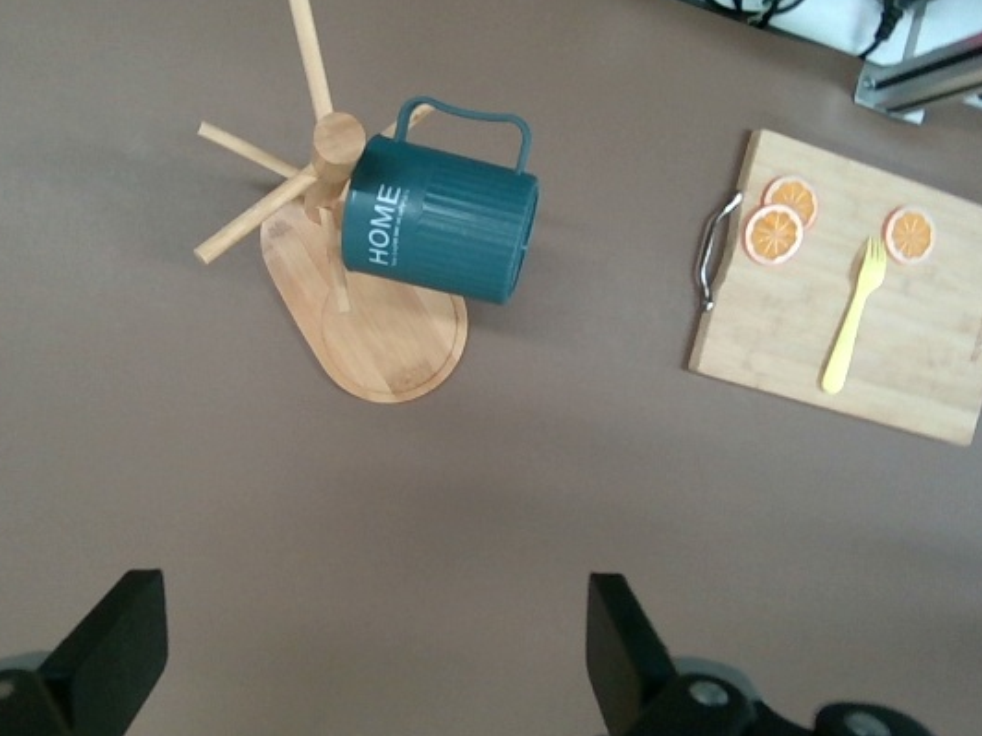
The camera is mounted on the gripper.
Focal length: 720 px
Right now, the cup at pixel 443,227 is 255 mm from the gripper tips.
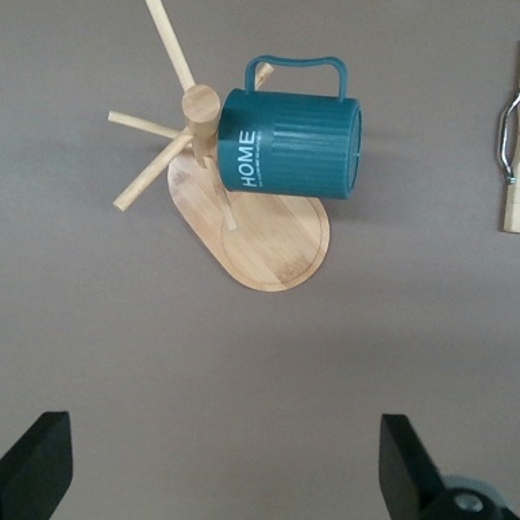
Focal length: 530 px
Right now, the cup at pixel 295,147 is 252 mm from the gripper tips.
